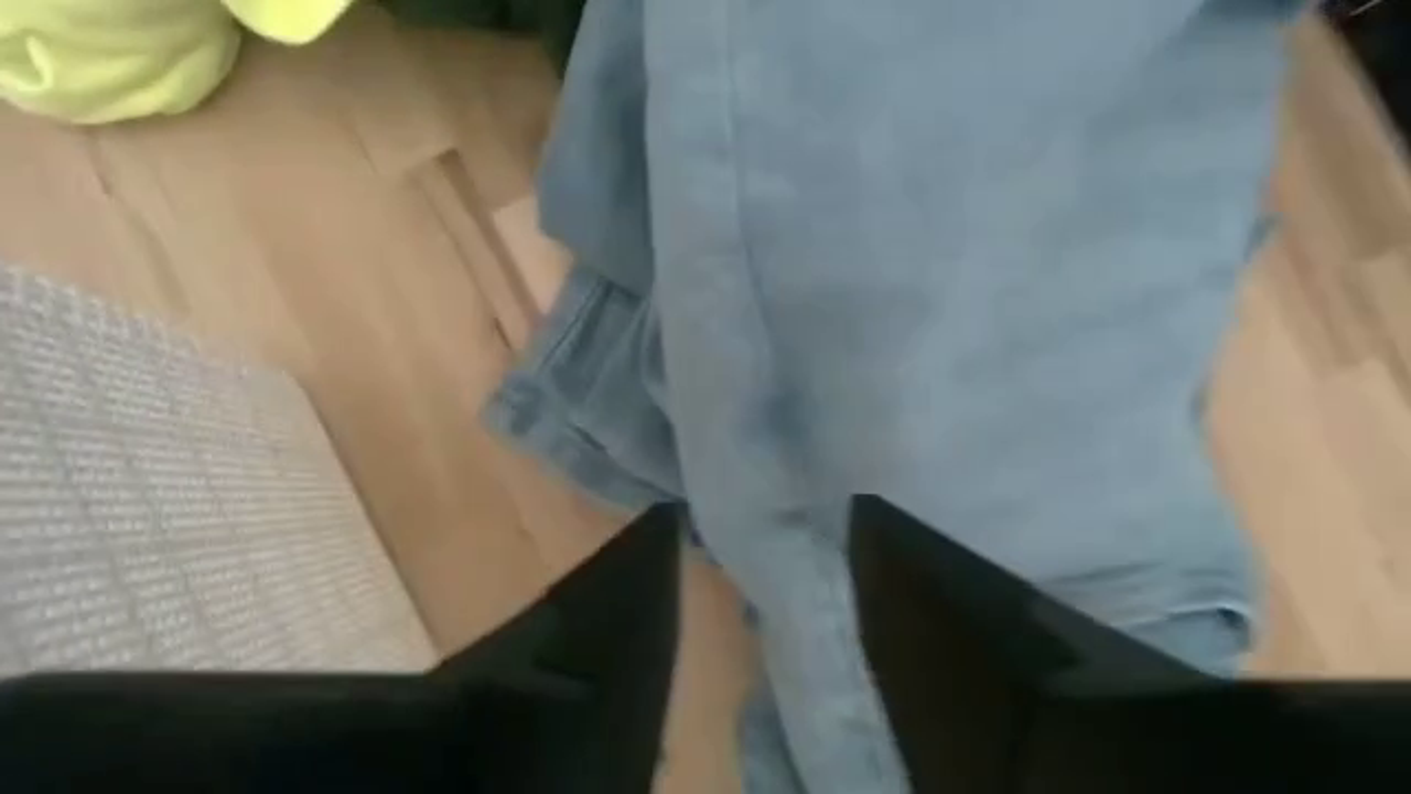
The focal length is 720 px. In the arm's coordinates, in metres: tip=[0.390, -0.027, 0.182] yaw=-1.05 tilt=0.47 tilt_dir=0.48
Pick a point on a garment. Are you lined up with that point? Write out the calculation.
Garment: at (104, 58)
Spot straight below the gripper: (730, 506)
Offset right in the image ≈ -0.228 m
Offset up in the image ≈ 0.161 m
Image right, in the arm's axes = (cos(yaw), sin(yaw)) = (cos(-1.05), sin(-1.05)) = (0.498, -0.867)
Image up, in the arm's axes = (-sin(yaw), cos(yaw)) = (0.867, 0.498)
Move = offset right × image right + offset up × image up = -0.228 × (0.498, -0.867) + 0.161 × (0.867, 0.498) = (0.026, 0.278) m
New position = tip + move = (0.390, -0.027) + (0.026, 0.278) = (0.416, 0.251) m
Distance to move = √(0.026² + 0.278²) = 0.279 m
Lined up (within 0.02 m)? 0.279 ≥ 0.02, so no
